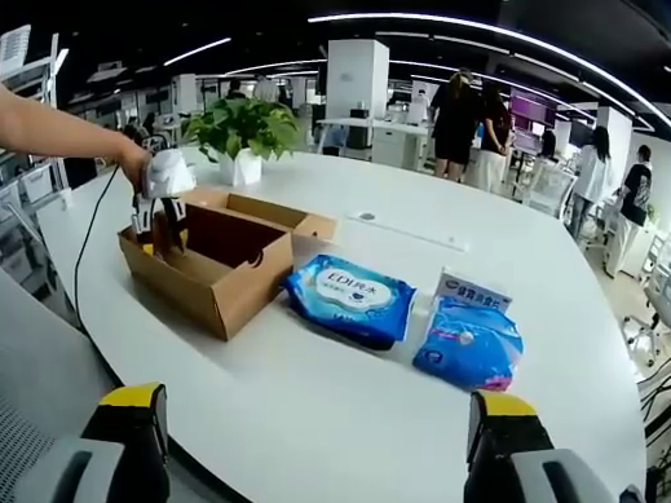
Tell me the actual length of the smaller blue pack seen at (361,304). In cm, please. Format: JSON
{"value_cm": 16.9}
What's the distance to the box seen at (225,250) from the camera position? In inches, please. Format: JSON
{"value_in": 18.9}
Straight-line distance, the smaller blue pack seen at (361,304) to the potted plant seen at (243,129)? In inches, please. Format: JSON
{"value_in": 25.6}
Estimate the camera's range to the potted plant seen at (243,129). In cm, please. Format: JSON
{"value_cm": 72.5}
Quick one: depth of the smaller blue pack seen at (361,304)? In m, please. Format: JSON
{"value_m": 0.345}
